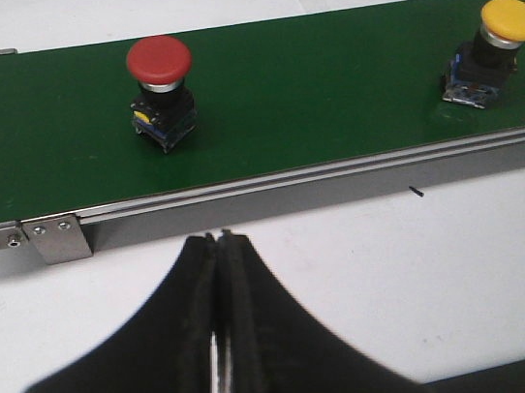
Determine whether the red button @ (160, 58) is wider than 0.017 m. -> yes
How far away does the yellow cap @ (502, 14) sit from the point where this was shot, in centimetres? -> 31.7 cm
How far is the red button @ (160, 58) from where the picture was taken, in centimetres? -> 27.9 cm
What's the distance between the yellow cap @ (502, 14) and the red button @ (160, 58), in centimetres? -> 22.8 cm
